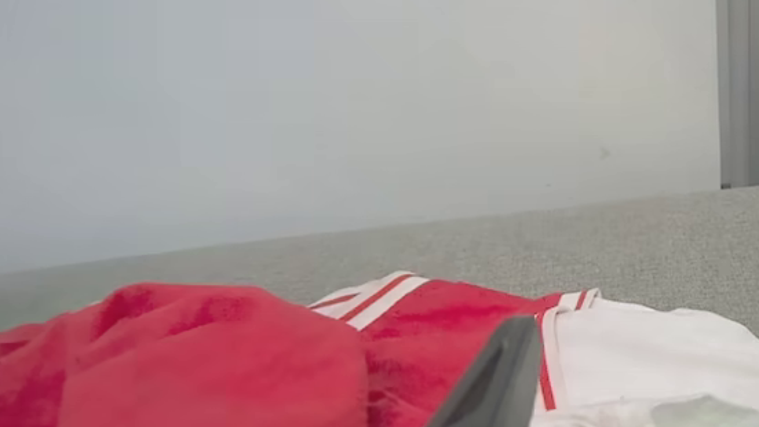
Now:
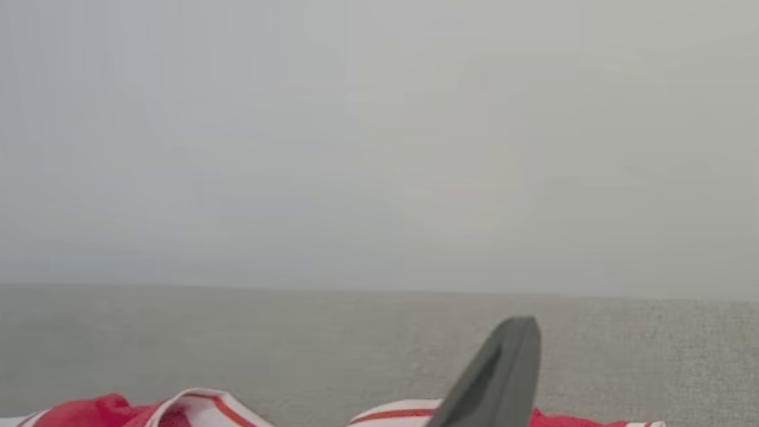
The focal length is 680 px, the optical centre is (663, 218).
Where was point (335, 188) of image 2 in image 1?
[97, 165]
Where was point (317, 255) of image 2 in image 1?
[92, 243]
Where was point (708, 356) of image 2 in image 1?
[484, 255]
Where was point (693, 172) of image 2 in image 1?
[479, 101]
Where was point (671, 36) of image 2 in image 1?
out of view
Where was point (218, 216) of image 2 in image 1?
out of view
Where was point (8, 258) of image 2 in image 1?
out of view
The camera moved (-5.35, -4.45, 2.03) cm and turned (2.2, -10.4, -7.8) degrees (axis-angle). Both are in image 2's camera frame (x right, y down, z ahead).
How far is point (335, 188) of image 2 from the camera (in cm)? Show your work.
Match in image 1: (97, 165)
Lens distortion: too large to triangulate
Estimated depth ~ 53.8 cm
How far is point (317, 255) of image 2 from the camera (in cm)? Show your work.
Match in image 1: (92, 243)
Lens distortion: too large to triangulate
Estimated depth ~ 57.0 cm
